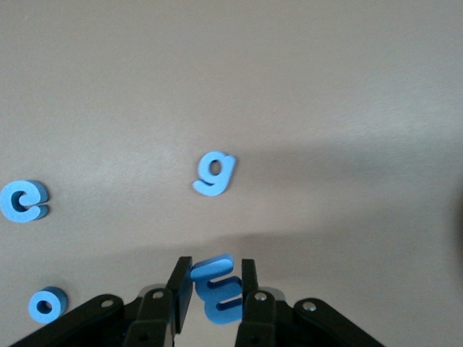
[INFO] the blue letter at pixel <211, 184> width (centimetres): 2.4
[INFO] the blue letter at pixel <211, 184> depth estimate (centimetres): 20.7
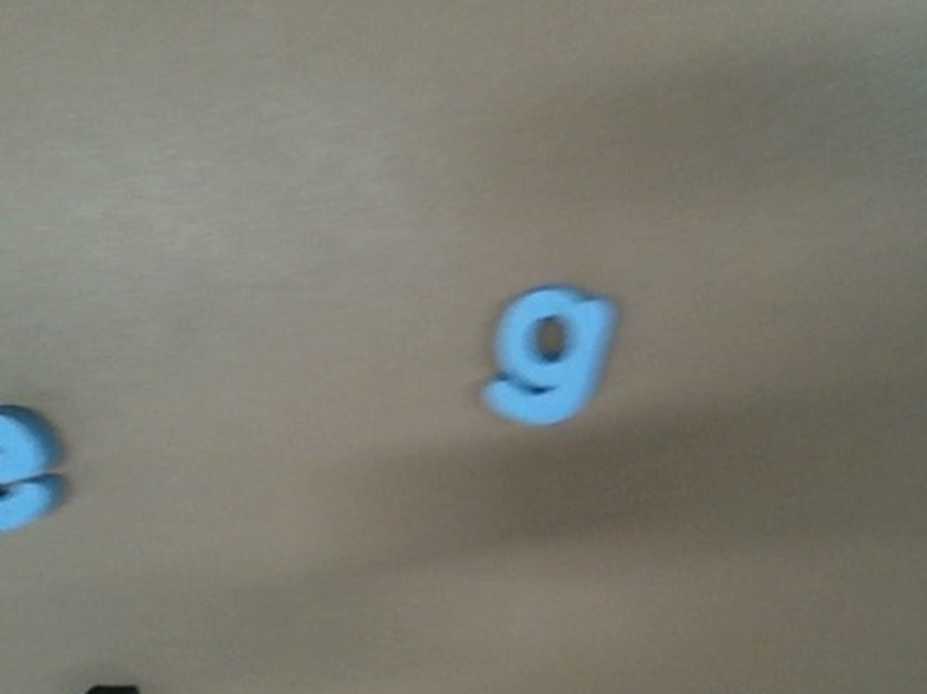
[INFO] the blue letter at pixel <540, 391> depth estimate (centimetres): 23.2
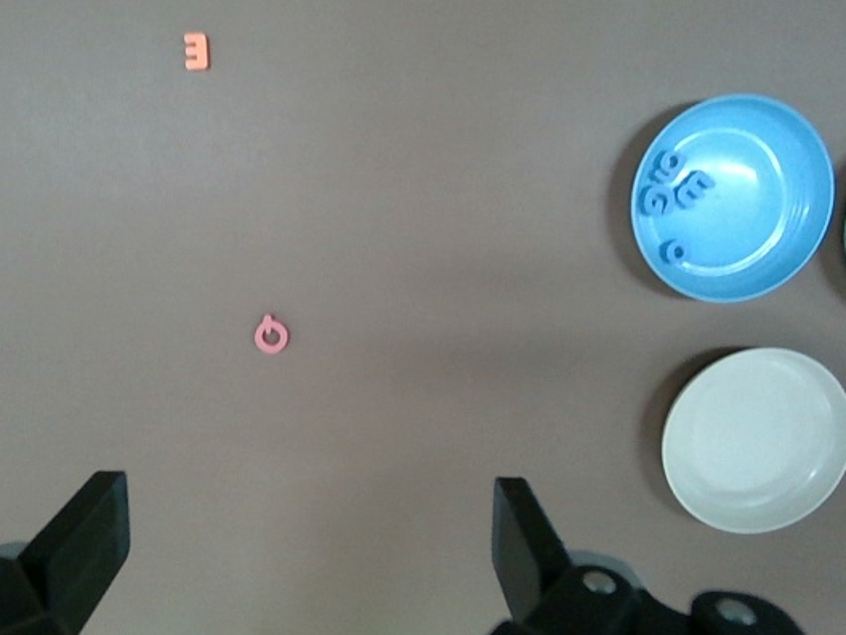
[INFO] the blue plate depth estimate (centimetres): 61.0
